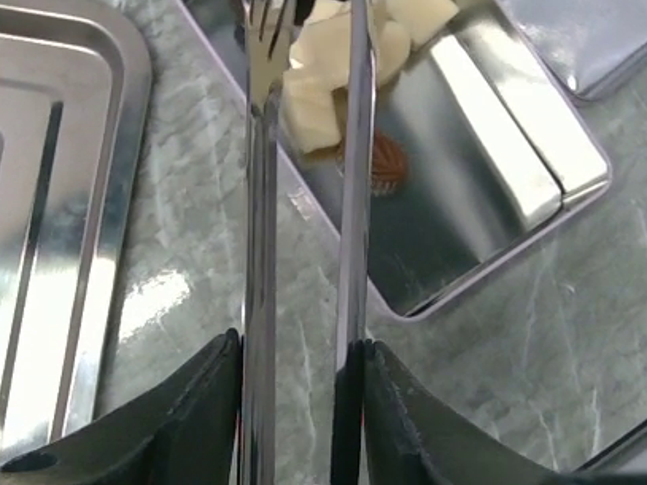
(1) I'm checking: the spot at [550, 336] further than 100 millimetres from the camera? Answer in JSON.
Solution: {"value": true}
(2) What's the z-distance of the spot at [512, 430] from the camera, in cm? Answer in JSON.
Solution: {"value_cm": 29.2}
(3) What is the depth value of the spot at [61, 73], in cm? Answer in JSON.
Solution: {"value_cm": 30.2}
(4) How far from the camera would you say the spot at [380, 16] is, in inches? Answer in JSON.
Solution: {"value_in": 11.6}
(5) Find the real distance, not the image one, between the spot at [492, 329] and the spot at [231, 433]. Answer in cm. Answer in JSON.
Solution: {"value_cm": 19.5}
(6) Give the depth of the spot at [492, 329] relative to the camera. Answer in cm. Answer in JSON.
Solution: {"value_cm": 29.8}
